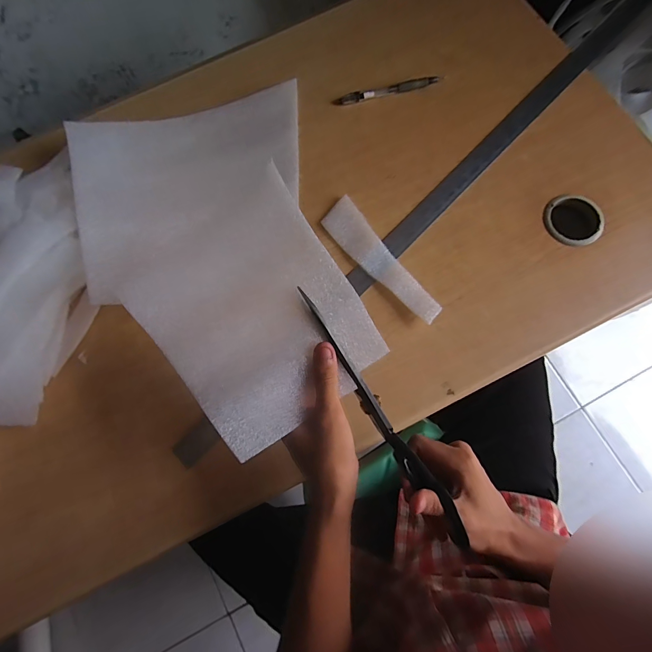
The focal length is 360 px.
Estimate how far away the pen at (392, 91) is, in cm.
47.8
